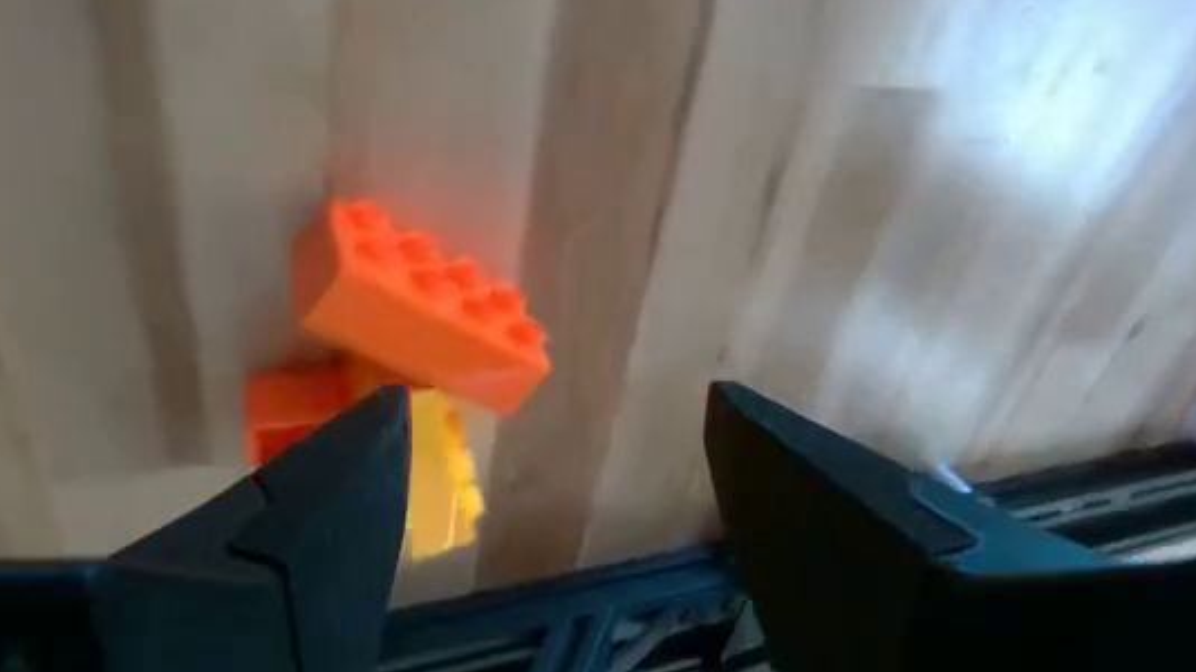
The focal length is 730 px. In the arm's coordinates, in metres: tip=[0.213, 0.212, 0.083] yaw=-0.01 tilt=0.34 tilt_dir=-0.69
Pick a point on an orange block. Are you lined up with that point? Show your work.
Orange block: pixel (406, 305)
Spot straight below the gripper: (443, 173)
Offset right in the image ~ -0.017 m
Offset up in the image ~ -0.015 m
Image right, in the arm's axes = (cos(yaw), sin(yaw)) = (cos(-0.01), sin(-0.01)) = (1.000, -0.010)
Image up, in the arm's axes = (-sin(yaw), cos(yaw)) = (0.010, 1.000)
Move = offset right * image right + offset up * image up = -0.017 * (1.000, -0.010) + (-0.015) * (0.010, 1.000) = (-0.017, -0.015) m
Goal = tip + move = (0.213, 0.212) + (-0.017, -0.015) = (0.196, 0.197) m
Length of the move = sqrt((-0.017)**2 + (-0.015)**2) = 0.023 m
Lined up (within 0.02 m)? 0.023 >= 0.02, so no
